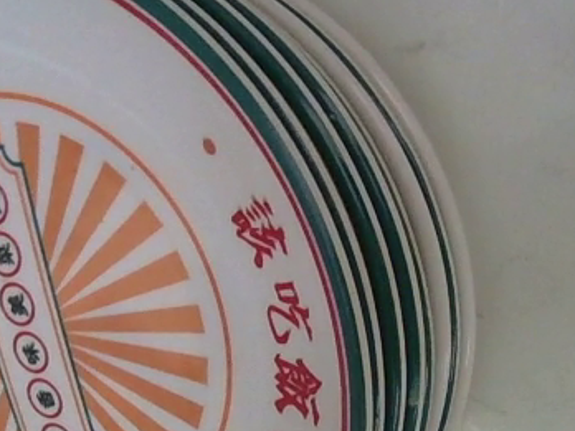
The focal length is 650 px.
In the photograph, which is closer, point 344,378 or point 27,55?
point 344,378

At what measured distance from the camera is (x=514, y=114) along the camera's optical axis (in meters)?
0.149

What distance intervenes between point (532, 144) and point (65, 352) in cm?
12.4

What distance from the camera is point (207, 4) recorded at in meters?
0.123

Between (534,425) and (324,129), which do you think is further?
(534,425)

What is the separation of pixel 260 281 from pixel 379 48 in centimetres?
6.7

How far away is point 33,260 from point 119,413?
4.3 cm

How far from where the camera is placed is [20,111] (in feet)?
0.487

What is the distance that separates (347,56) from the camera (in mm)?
145

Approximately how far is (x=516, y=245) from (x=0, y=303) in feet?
0.428

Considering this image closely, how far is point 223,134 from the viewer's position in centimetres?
12.3

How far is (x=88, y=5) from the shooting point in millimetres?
128

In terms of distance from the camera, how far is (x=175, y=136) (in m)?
0.130

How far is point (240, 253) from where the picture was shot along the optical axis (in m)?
0.129

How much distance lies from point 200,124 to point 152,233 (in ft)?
0.095

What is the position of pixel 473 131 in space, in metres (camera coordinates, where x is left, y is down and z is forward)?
(-0.044, -0.020, 0.153)

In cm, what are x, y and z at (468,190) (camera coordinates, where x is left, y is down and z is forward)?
(-4.4, -0.6, 15.6)

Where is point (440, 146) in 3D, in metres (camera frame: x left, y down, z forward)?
(-0.037, -0.016, 0.157)

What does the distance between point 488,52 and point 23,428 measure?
0.154 metres

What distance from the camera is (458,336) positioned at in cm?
14.9
